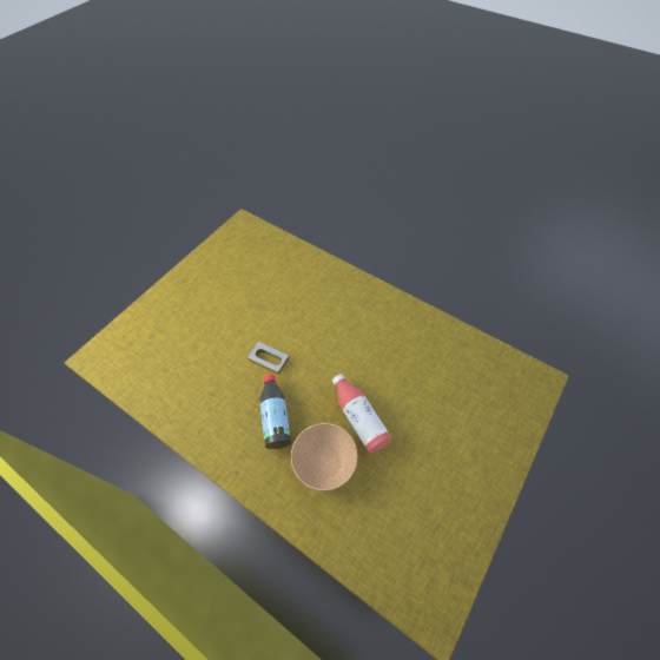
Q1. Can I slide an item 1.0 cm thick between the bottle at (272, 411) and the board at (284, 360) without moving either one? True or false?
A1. True

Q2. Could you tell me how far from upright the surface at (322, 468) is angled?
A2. About 90 degrees

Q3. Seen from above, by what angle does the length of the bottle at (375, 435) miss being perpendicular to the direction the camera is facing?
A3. About 60 degrees

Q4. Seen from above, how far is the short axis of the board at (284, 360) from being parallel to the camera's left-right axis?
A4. About 63 degrees

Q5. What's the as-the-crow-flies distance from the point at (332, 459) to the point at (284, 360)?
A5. About 27.3 cm

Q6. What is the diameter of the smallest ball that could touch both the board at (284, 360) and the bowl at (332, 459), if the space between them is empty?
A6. About 17.9 cm

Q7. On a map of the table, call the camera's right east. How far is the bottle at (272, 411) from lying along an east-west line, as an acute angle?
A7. About 79 degrees

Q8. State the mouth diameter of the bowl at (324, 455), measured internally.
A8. About 13.7 cm

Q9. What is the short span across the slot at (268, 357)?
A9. About 2.6 cm

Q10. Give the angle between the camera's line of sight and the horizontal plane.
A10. About 58 degrees

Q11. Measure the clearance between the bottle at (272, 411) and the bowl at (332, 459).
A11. About 1.7 cm

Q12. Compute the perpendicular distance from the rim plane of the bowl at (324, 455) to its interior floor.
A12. About 5.1 cm

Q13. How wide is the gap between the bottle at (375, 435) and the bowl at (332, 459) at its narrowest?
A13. About 2.5 cm

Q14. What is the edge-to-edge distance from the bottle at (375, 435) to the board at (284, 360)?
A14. About 13.4 cm

